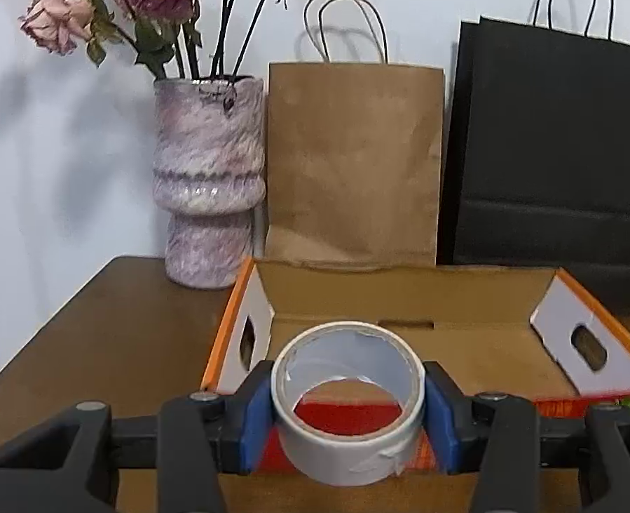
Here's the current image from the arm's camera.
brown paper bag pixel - (354,170)
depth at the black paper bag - 524 mm
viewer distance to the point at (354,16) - 591 mm
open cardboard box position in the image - (410,300)
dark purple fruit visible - NO
